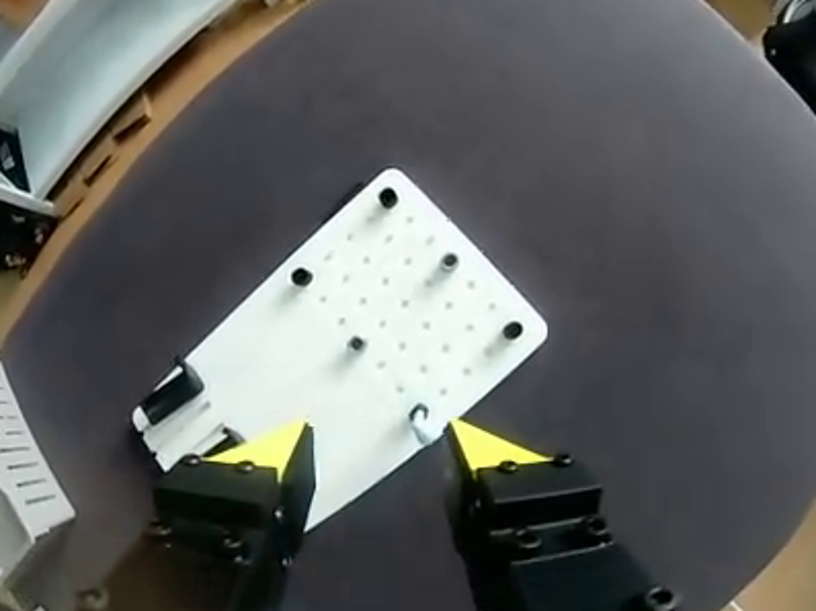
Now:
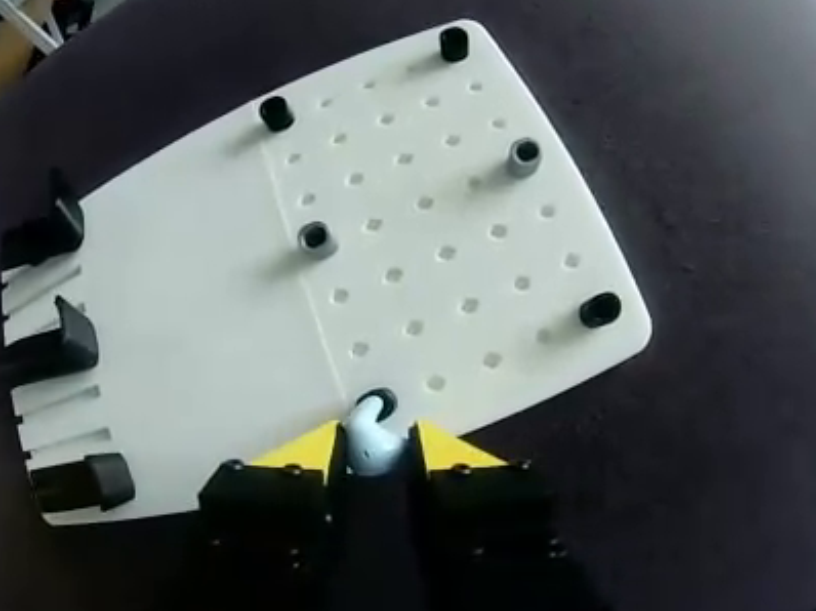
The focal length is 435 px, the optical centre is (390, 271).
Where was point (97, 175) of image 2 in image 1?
[184, 339]
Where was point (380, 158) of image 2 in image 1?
[371, 285]
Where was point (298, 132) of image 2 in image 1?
[318, 282]
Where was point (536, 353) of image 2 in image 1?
[487, 361]
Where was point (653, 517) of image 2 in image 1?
[587, 422]
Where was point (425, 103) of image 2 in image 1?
[384, 241]
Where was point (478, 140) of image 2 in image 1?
[421, 256]
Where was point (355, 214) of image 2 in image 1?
[370, 322]
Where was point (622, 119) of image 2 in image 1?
[502, 202]
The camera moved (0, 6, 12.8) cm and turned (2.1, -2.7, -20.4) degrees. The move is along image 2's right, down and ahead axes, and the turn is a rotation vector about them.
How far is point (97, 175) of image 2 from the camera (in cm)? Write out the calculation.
In image 1: (184, 339)
Lens distortion: too large to triangulate
Depth by eye ≈ 19.3 cm
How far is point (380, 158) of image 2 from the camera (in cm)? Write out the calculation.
In image 1: (371, 285)
Lens distortion: small
Corrected for the turn = (371, 285) rotated by (-2.1, 2.7, 20.4) degrees = (385, 297)
Parallax in y = 297 - 158 = 139 px
Pixels from centre = 297 - 271 = 26 px
Depth = (focal length × move down - pixels from centre × move ahead) / parallax = (435 × 6 - 26 × 12.8) / 139 = (2610 - 332.8) / 139 = 2277.2 / 139 = 16.4 cm
